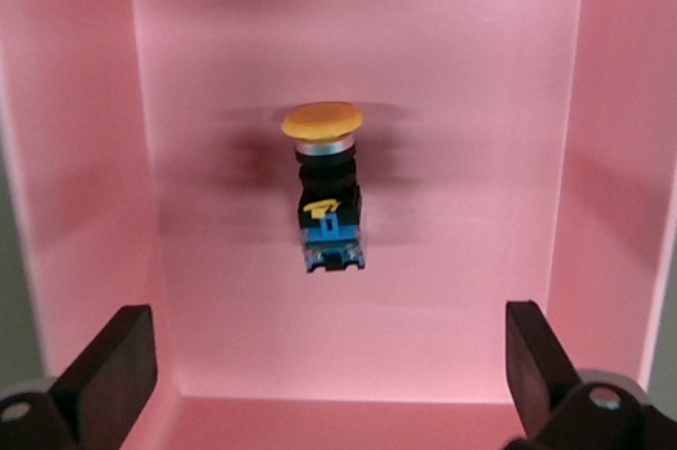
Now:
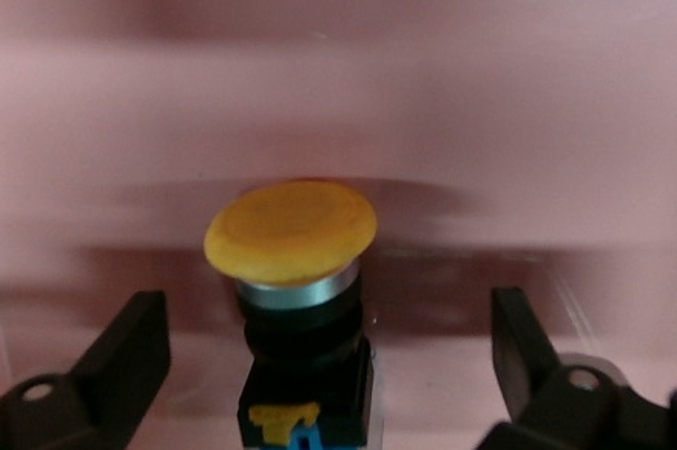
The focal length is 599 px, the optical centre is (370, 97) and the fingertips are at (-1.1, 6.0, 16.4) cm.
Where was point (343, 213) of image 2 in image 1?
[347, 112]
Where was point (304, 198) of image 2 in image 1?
[326, 109]
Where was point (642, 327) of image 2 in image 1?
[498, 176]
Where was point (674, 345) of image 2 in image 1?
[516, 185]
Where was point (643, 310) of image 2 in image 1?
[499, 166]
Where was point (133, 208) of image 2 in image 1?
[235, 121]
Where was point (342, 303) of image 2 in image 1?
[348, 154]
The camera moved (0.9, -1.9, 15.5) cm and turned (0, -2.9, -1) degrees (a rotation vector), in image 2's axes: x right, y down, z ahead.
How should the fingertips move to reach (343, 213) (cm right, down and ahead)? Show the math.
Match in image 1: (347, 112)
Lens distortion: small
Corrected for the turn = (347, 112) rotated by (0, 2.9, 1) degrees = (377, 112)
Shift in y = 112 - 213 = -101 px
Pixels from centre = 112 - 97 = 15 px
Depth = (focal length × move down - pixels from centre × move ahead) / shift = (599 × (-1.9) - 15 × 15.5) / (-101) = (-1138.1 - 232.5) / (-101) = -1370.6 / (-101) = 13.6 cm
Right of the camera = (x - centre x) × depth / focal length = (343 - 370) × 13.6 / 599 = -0.6 cm
Down from the camera = (y - centre y) × depth / focal length = (213 - 97) × 13.6 / 599 = 2.6 cm
Offset = (right, down, depth) - fingertips = (-0.6, 2.6, 13.6) - (-1.1, 6.0, 16.4) = (0.5, -3.4, -2.8) cm
If I closed now, would that point be between the fingertips? no
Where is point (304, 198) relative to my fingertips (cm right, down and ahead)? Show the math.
Match in image 1: (326, 109)
Lens distortion: small
Corrected for the turn = (326, 109) rotated by (0, 2.9, 1) degrees = (356, 108)
Shift in y = 108 - 198 = -90 px
Pixels from centre = 108 - 97 = 11 px
Depth = (focal length × move down - pixels from centre × move ahead) / shift = (599 × (-1.9) - 11 × 15.5) / (-90) = (-1138.1 - 170.5) / (-90) = -1308.6 / (-90) = 14.5 cm
Right of the camera = (x - centre x) × depth / focal length = (304 - 370) × 14.5 / 599 = -1.6 cm
Down from the camera = (y - centre y) × depth / focal length = (198 - 97) × 14.5 / 599 = 2.4 cm
Offset = (right, down, depth) - fingertips = (-1.6, 2.4, 14.5) - (-1.1, 6.0, 16.4) = (-0.5, -3.6, -1.9) cm
If I closed now, would that point be between the fingertips? no
